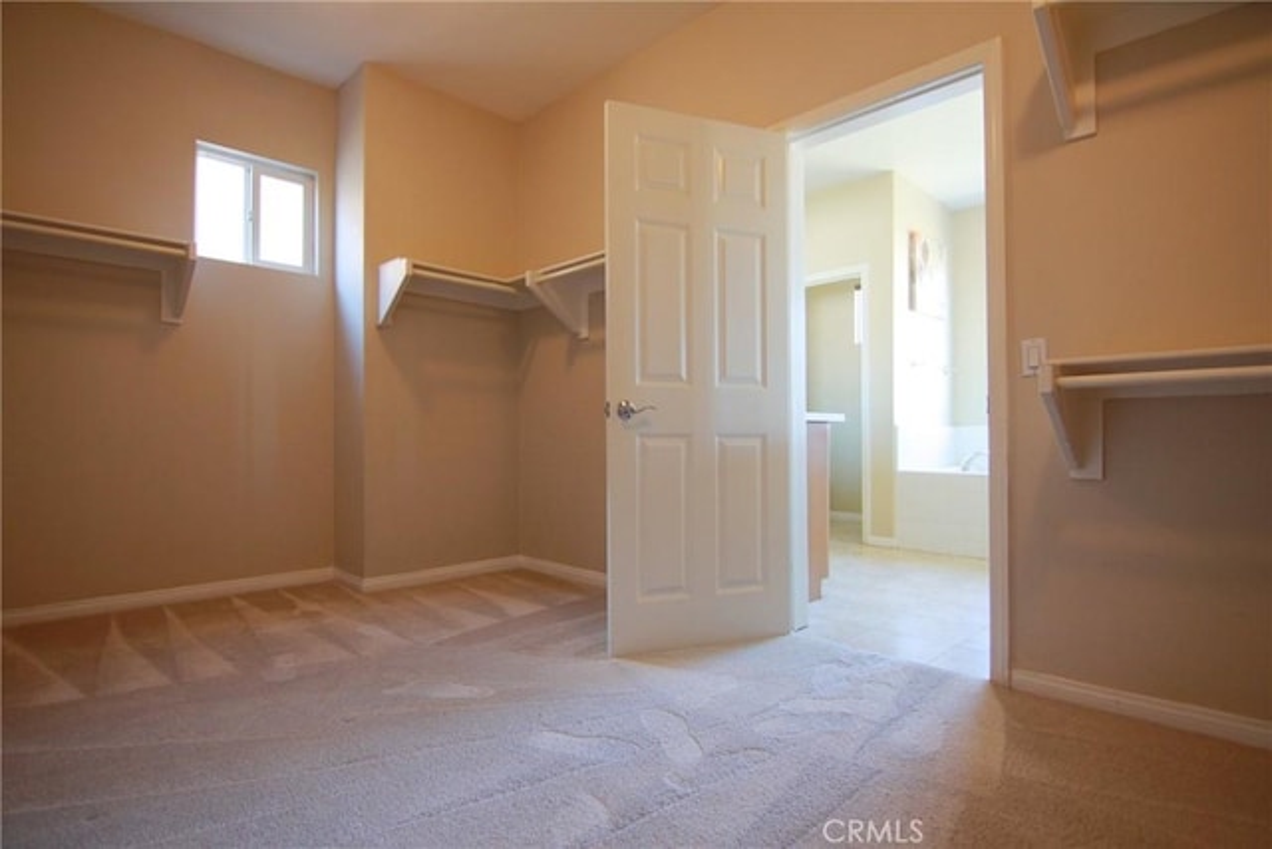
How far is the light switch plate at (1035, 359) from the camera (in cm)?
202.5
